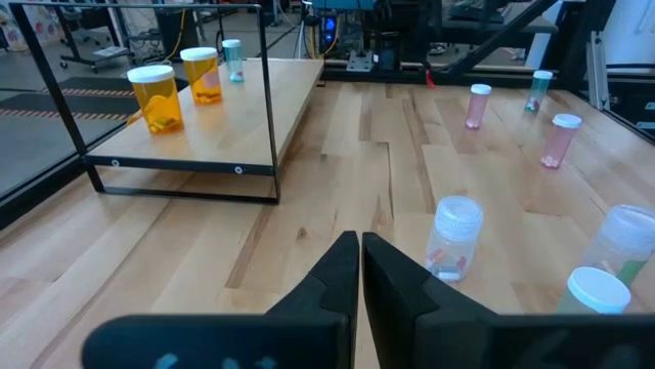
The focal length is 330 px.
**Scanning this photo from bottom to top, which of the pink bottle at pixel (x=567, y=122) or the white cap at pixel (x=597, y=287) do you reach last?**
the pink bottle

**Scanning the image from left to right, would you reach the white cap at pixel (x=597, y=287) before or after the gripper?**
after

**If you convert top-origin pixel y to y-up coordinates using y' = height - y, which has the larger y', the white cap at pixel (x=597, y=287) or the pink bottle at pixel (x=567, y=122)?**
the pink bottle

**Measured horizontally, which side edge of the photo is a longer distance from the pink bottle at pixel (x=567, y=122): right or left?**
left

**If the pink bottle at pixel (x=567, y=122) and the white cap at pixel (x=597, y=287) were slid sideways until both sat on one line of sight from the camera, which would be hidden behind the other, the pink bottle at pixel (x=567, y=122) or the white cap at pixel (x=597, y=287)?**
the pink bottle

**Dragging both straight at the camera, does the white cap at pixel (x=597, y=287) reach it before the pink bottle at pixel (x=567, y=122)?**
yes

